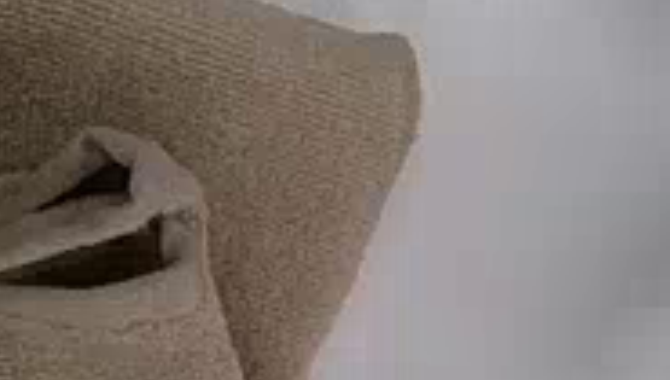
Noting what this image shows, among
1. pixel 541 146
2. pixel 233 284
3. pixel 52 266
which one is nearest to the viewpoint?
pixel 52 266

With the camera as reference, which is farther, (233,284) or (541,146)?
(541,146)

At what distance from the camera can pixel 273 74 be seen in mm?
229

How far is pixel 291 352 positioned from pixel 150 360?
0.053 meters

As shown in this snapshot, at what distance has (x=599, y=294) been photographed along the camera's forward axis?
0.341 metres

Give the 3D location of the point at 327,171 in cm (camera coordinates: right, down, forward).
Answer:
(-0.3, -0.5, 24.4)

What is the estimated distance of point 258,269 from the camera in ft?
0.789

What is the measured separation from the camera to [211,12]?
0.717 ft

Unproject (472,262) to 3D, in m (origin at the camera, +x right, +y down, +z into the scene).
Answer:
(0.050, 0.028, 0.306)

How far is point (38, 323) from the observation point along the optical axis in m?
0.198

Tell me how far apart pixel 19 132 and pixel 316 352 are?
0.387ft

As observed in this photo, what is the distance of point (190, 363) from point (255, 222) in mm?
47

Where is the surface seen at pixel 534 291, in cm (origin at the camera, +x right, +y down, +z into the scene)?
(7.7, 4.1, 32.3)

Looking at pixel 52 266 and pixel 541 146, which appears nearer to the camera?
pixel 52 266

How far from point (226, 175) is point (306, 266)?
40 mm

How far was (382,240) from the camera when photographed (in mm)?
285

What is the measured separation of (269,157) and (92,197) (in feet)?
0.181

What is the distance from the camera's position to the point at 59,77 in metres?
0.209

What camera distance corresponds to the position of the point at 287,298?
24.7 cm

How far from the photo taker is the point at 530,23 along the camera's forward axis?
0.300 meters

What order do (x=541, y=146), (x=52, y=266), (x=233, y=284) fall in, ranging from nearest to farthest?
(x=52, y=266)
(x=233, y=284)
(x=541, y=146)
